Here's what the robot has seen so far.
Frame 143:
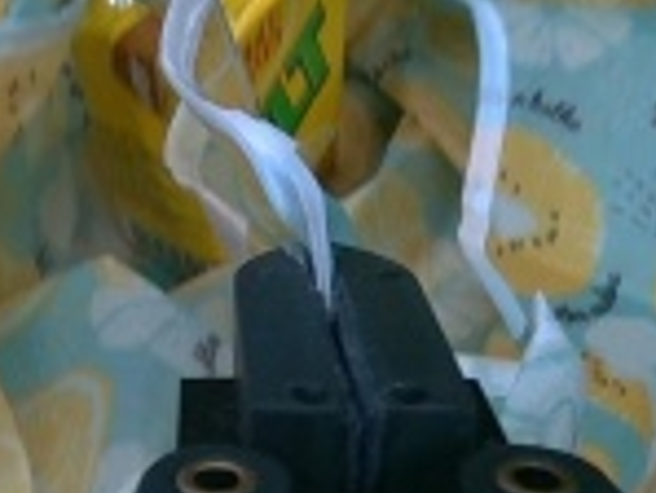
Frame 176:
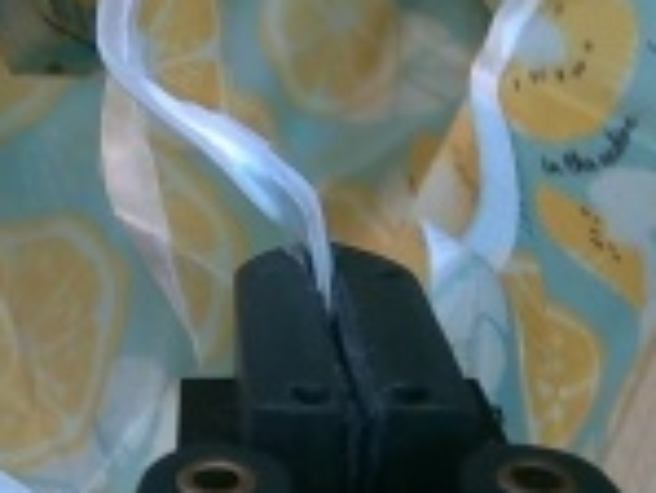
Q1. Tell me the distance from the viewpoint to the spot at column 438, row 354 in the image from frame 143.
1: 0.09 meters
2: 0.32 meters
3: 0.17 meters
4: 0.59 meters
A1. 1

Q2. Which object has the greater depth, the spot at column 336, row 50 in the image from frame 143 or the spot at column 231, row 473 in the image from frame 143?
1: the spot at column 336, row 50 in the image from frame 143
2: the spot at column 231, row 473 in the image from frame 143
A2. 1

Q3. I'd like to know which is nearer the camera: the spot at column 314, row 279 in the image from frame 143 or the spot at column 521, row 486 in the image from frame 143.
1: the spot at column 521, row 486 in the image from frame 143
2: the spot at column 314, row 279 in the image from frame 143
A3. 1

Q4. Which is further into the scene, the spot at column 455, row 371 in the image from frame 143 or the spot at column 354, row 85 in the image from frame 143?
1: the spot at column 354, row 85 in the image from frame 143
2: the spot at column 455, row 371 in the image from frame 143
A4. 1

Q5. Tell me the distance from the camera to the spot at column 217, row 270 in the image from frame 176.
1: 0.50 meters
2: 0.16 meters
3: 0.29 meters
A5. 2

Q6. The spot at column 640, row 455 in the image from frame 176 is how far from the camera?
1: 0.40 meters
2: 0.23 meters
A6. 2

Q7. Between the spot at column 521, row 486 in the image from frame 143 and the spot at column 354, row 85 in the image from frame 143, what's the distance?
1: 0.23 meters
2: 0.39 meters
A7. 1

